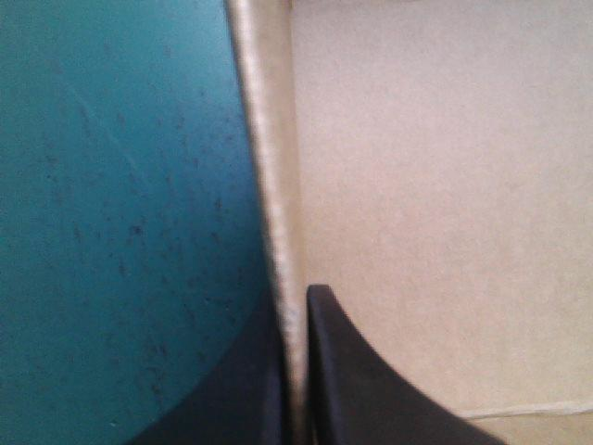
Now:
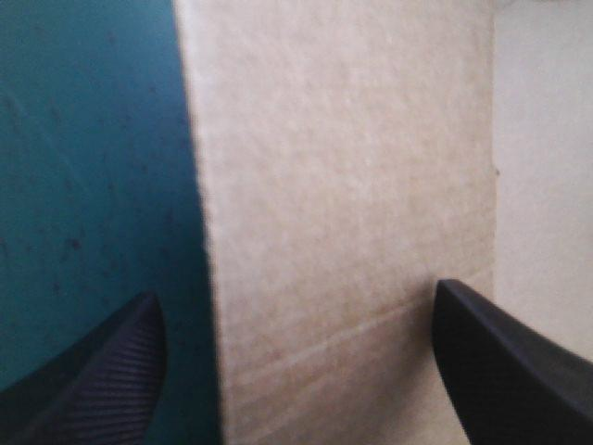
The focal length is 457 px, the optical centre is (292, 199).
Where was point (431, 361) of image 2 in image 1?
moved
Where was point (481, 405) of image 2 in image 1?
on the gripper
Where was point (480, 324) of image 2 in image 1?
on the gripper
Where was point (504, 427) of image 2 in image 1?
on the gripper
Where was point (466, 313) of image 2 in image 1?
on the gripper
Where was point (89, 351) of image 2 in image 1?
on the gripper
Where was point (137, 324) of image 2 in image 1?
on the gripper
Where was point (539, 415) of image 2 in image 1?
on the gripper
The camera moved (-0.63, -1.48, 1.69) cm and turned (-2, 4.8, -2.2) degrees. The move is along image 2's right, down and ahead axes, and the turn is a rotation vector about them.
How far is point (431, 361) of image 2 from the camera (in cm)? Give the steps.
Match in image 1: it moved, so can't triangulate
Depth by eye ~ 12.8 cm
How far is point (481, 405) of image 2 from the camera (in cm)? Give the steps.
Match in image 1: it moves with the camera, so can't triangulate
Depth by eye ~ 9.4 cm
